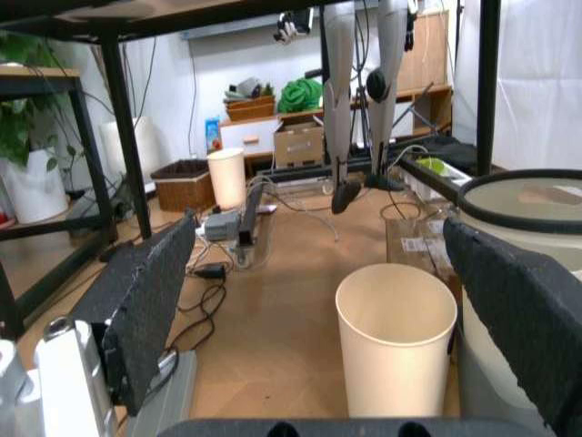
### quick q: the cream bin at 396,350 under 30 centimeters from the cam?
No

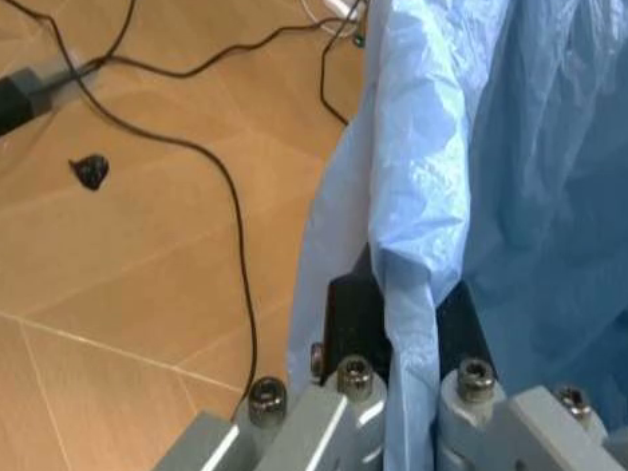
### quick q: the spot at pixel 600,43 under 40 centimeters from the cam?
Yes

